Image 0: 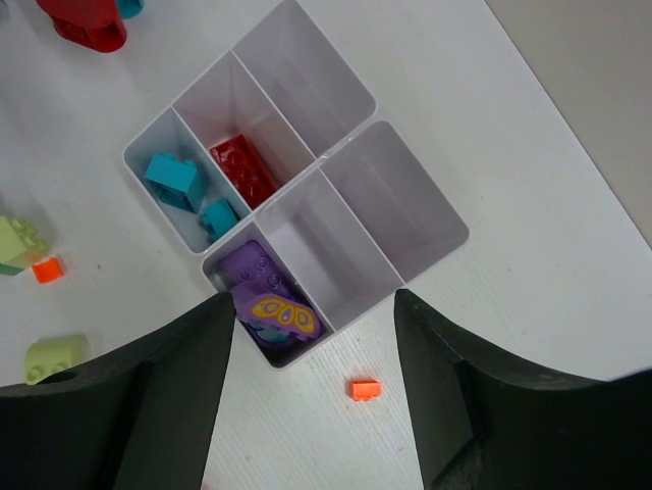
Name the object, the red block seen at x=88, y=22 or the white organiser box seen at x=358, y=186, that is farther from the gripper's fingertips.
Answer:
The red block.
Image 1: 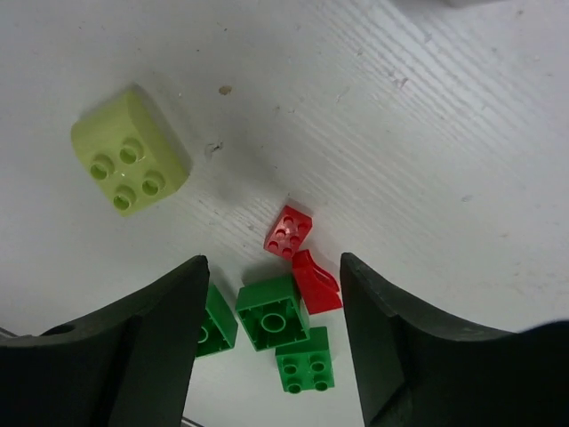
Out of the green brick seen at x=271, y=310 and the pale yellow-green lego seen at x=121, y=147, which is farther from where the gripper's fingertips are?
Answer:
The pale yellow-green lego.
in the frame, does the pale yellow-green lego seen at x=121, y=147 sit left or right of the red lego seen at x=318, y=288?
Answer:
Left.
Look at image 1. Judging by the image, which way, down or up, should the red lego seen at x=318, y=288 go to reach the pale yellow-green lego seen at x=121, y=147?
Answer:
Up.
